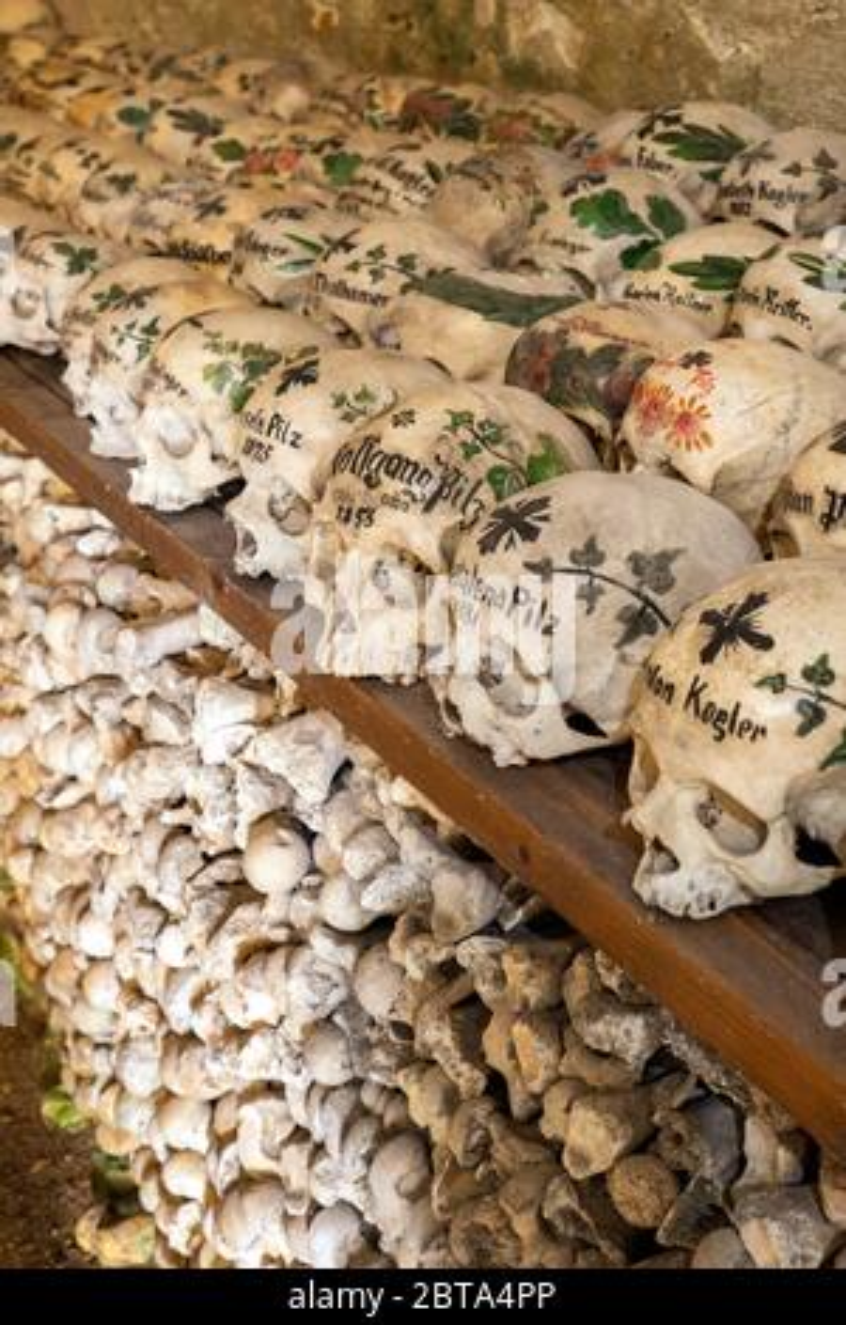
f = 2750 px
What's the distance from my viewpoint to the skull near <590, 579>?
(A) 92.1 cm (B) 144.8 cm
B
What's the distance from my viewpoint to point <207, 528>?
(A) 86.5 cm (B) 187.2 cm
B
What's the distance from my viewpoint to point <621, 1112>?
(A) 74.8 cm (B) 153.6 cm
B
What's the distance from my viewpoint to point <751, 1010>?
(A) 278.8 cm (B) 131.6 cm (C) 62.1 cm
B
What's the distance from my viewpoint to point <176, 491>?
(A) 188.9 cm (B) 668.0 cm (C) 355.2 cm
A
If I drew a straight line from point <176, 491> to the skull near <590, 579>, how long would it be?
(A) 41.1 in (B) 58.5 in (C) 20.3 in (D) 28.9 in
C
